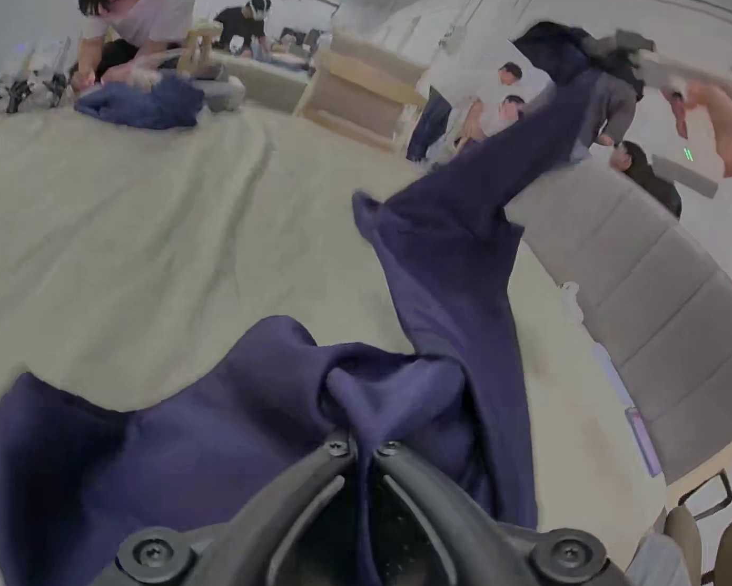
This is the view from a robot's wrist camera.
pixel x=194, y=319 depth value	0.206 meters
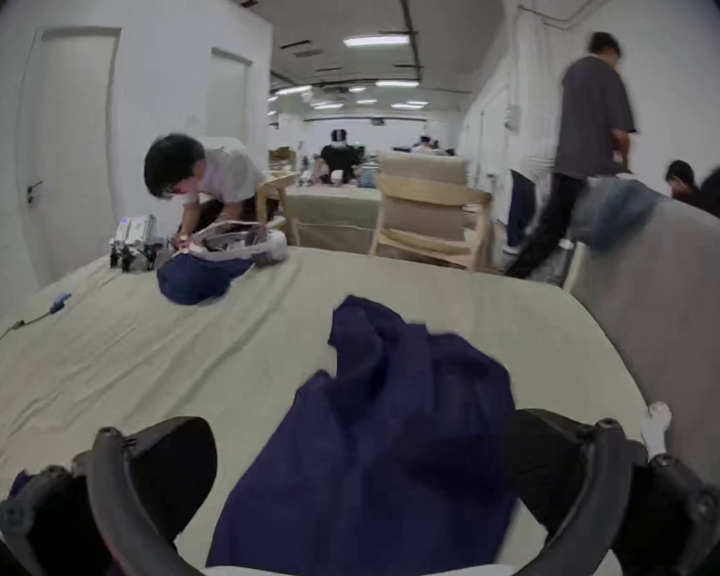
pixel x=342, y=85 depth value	6.184 meters
